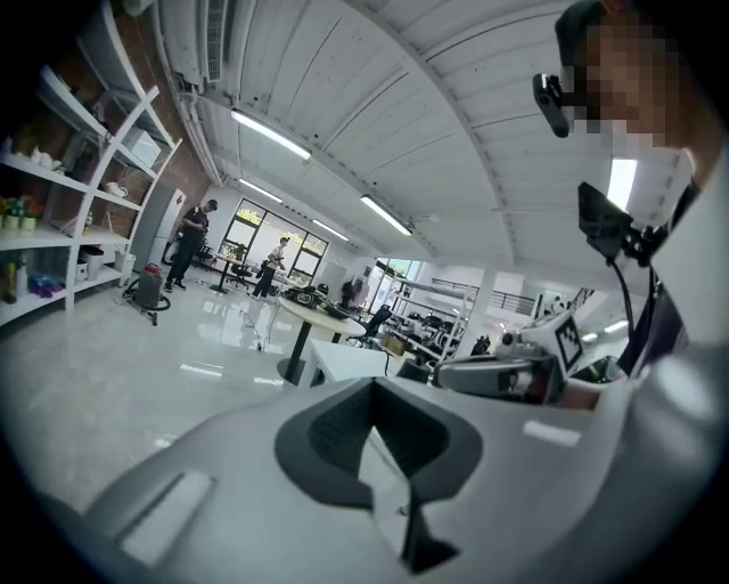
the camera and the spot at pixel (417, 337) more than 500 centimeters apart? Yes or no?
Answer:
no
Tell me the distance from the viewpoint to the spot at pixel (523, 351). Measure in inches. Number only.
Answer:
6.2
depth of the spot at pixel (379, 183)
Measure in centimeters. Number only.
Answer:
249.4
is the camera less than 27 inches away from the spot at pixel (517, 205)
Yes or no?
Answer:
no
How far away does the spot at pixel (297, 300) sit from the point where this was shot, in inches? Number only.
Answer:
67.4
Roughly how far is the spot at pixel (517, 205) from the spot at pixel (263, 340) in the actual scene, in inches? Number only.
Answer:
150.8
